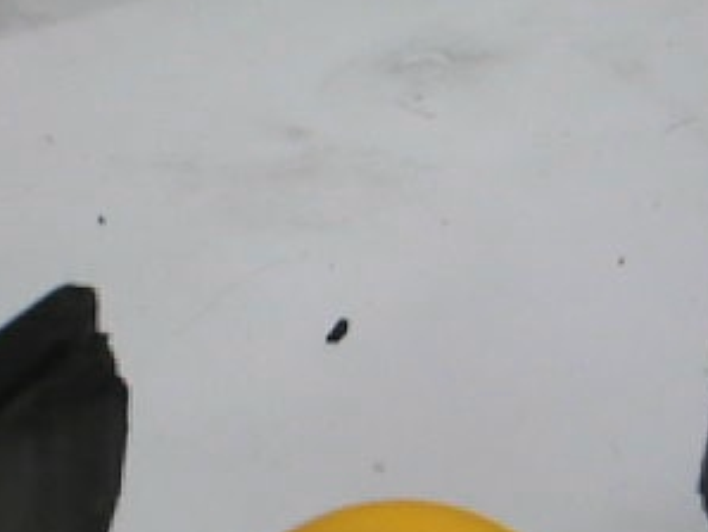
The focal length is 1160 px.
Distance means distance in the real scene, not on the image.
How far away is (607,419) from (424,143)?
8.3cm

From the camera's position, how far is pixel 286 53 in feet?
0.96

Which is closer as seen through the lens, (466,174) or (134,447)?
(134,447)

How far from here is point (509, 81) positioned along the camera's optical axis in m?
0.28

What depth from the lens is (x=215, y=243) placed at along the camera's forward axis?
0.24 metres

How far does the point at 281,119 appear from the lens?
0.896 ft

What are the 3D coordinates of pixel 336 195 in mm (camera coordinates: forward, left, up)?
(255, 4, 15)

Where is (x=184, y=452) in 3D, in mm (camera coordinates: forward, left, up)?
(210, 29, -32)

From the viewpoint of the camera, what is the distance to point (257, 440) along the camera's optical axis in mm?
211

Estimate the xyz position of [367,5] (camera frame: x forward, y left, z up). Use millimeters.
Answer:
(305, -3, 69)

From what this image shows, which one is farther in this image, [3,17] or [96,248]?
[3,17]

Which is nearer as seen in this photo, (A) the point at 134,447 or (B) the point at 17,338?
(B) the point at 17,338

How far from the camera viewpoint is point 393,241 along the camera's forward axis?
24.4cm

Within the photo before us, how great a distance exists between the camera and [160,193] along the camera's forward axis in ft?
0.84

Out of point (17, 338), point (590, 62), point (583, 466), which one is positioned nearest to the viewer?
point (17, 338)

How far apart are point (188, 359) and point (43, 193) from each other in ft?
0.19

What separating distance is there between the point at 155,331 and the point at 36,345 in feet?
0.42

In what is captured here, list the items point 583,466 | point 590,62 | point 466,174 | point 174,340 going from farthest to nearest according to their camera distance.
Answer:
point 590,62
point 466,174
point 174,340
point 583,466

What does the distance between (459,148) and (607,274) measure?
4.8 centimetres

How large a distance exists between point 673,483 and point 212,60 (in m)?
0.15

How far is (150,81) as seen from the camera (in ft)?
0.93

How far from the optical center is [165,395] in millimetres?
219

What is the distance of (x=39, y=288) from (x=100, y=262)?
1.3cm
